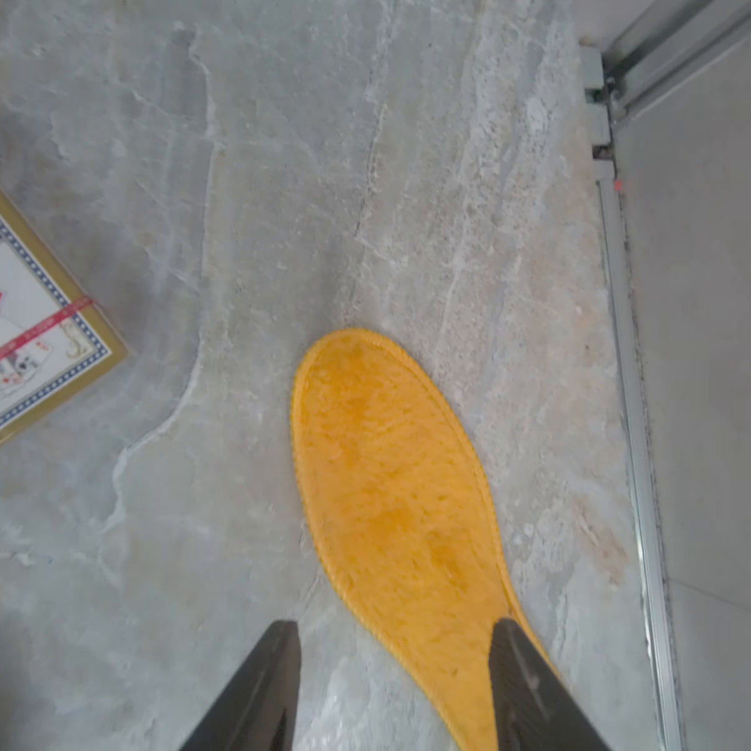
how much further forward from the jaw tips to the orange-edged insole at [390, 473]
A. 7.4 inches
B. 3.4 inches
B
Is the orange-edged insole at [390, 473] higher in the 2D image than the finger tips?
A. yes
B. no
A
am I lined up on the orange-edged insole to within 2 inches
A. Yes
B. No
A
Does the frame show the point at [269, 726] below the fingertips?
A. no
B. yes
B
